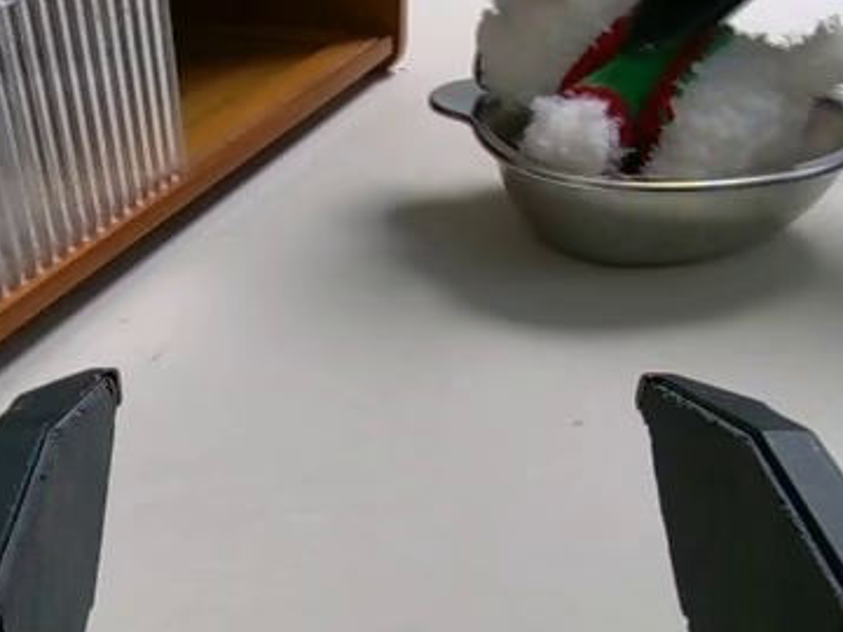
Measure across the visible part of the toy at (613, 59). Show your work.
Physical span ~ 12.1 cm
Edges: (485, 12), (803, 130)
Span in the image = sqrt((803 - 485)**2 + (130 - 12)**2) = 339 px
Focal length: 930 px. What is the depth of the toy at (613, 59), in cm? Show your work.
Distance = focal length * physical span / span in the image = 930 * 12.1 / 339 = 33.2 cm
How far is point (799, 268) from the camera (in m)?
0.310
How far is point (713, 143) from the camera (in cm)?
30.0
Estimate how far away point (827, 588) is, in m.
0.072
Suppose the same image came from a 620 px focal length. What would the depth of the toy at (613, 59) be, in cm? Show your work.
Distance = focal length * physical span / span in the image = 620 * 12.1 / 339 = 22.1 cm
